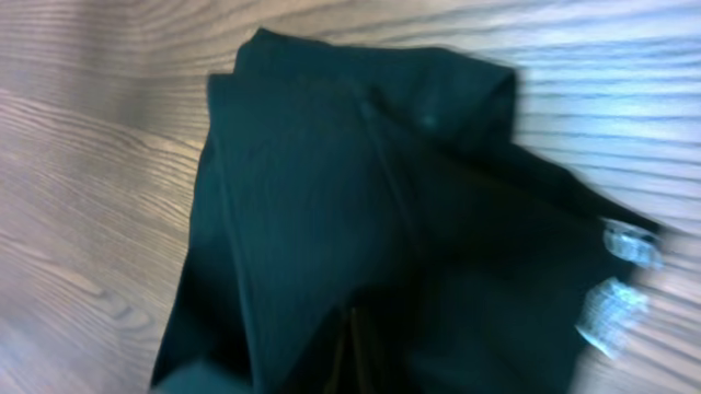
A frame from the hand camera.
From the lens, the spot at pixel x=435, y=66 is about 18.4 centimetres away.
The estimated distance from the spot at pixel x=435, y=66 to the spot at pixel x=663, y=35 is 9.2 centimetres.
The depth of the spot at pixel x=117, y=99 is 30.4 centimetres.
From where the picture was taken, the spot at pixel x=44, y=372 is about 41.4 centimetres away.
